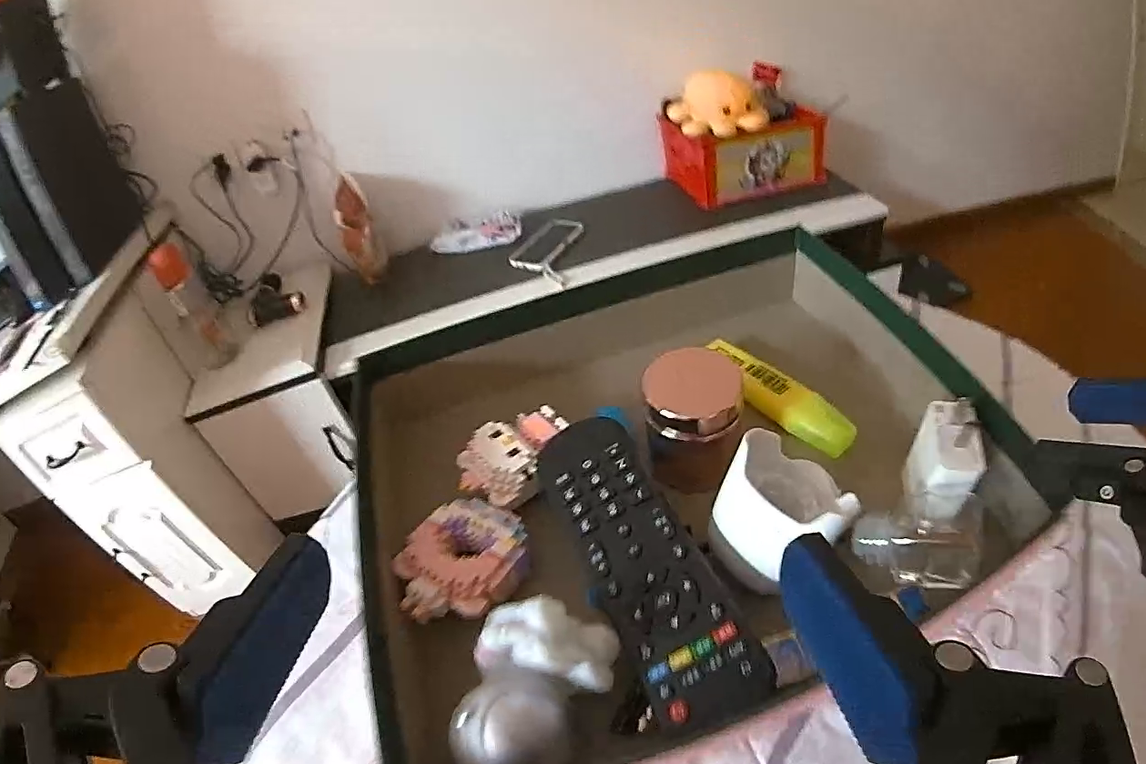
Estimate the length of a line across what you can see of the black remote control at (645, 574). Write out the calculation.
Physical size ~ 4.5 cm
Edge pixels: (592, 605), (696, 546)
Size in pixels = sqrt((696 - 592)**2 + (605 - 546)**2) = 120 px
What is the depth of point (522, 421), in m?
0.285
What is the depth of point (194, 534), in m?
0.863
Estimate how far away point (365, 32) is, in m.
0.891
